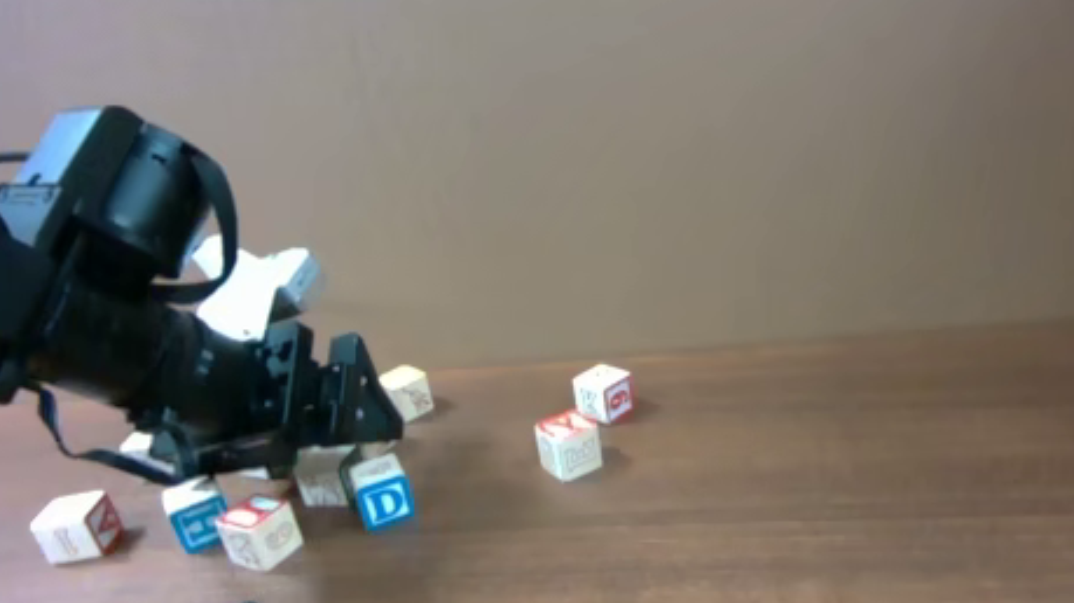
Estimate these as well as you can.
If the photo were rotated 180 degrees, would the blue-marked cube at 195,503 be to the right or left of the pale block at 569,442?

right

In the camera image, which way should you not move to go from the pale block at 569,442 toward the blue-marked cube at 195,503, left or right?

right

